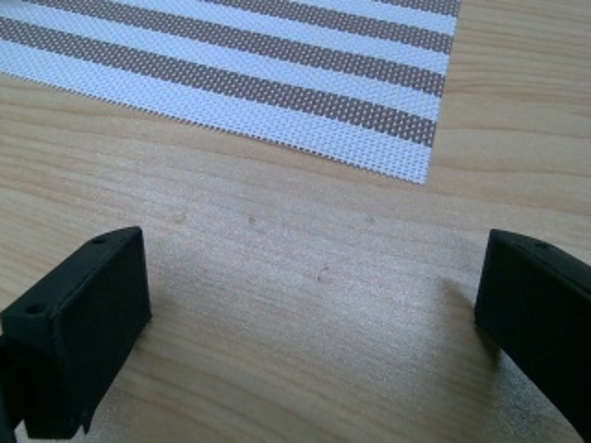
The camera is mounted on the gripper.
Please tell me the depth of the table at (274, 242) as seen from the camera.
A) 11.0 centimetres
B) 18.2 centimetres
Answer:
A
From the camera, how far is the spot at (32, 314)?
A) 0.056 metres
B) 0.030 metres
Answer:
A
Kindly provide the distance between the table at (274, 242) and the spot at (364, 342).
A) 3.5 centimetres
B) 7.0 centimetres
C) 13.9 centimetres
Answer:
A
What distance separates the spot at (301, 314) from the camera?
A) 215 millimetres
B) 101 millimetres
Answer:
B
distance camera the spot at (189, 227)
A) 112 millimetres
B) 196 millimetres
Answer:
A
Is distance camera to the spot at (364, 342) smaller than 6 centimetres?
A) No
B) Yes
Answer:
A
